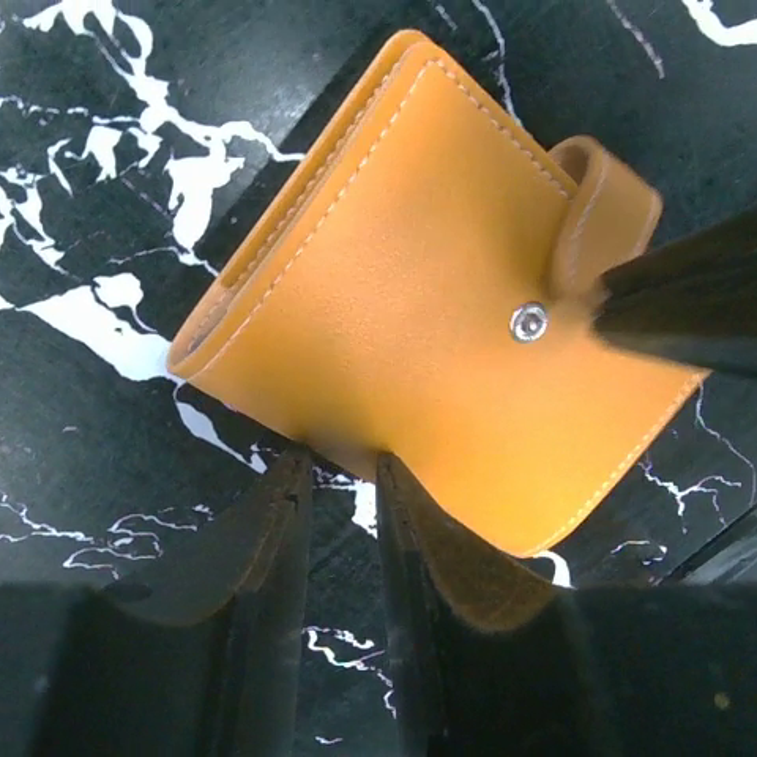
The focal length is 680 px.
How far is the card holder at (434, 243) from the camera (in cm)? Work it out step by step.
Actual span ≈ 8.0 cm
Opposite edges: (366, 477), (573, 138)
Apparent span = √((573 − 366)² + (477 − 138)²) = 397 px
Distance from the camera = focal length × actual span / apparent span = 680 × 8.0 / 397 = 13.7 cm
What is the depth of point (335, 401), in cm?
13.6
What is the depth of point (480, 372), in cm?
14.1
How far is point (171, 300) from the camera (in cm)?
13.1
